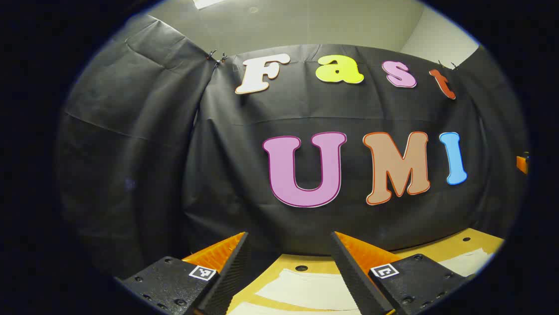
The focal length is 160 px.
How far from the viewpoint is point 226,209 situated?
26.59 inches

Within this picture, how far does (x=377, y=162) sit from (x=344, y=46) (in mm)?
794

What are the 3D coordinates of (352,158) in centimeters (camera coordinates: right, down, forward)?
(27.1, 0.3, 55.2)

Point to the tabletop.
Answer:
(475, 244)

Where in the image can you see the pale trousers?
(311, 292)

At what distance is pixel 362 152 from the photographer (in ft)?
1.782

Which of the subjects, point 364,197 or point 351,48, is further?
point 351,48

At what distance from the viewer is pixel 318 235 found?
594 mm

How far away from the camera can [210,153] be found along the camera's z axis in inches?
27.64

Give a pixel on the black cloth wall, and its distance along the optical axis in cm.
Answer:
[231,169], 67.9 cm

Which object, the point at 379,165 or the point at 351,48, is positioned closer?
the point at 379,165

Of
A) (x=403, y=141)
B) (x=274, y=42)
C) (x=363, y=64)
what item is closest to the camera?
(x=403, y=141)

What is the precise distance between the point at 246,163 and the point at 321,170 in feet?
1.023

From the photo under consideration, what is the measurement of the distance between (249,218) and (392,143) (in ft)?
2.363

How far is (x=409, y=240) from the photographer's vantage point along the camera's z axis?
459 mm

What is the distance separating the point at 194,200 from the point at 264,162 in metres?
0.419

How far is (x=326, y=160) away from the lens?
1.900 feet

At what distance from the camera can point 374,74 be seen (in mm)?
597

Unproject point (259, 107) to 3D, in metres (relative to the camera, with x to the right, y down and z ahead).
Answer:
(-0.092, -0.258, 0.684)

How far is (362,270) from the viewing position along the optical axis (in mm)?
64
